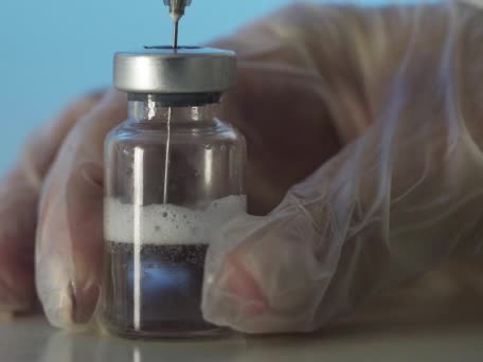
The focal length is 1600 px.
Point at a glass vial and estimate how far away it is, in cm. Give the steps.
Position in the image: (167, 197)
Opposite edges: (148, 337), (191, 49)
Span in pixels = √((191 - 148)² + (337 - 49)²) = 291 px
Actual span ≈ 4.8 cm
Distance from the camera = focal length · actual span / span in pixels = 1600 · 4.8 / 291 = 26.4 cm
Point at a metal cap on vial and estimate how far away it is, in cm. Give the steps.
Position in the image: (175, 70)
Opposite edges: (114, 71), (234, 69)
Span in pixels = √((234 - 114)² + (71 - 69)²) = 120 px
Actual span ≈ 1.9 cm
Distance from the camera = focal length · actual span / span in pixels = 1600 · 1.9 / 120 = 25.3 cm
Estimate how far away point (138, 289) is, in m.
0.266
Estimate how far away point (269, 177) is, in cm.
31.7
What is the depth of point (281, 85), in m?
0.321
